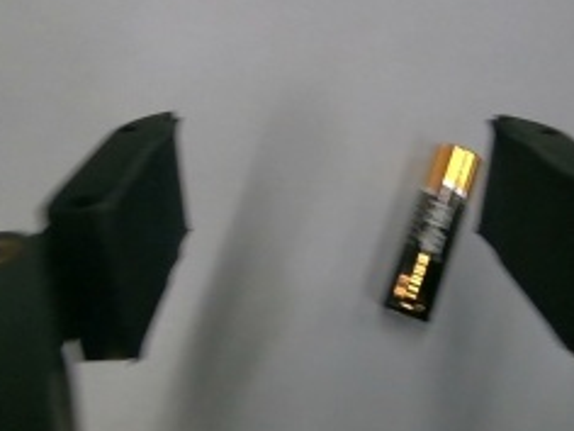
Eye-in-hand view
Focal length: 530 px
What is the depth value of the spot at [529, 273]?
96 mm.
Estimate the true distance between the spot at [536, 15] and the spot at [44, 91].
152 mm.
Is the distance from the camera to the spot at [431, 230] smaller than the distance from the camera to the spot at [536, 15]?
Yes.
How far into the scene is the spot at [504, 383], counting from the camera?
146 mm.
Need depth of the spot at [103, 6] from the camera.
155 mm.
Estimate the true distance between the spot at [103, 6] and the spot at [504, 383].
159 mm.
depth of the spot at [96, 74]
152 mm.
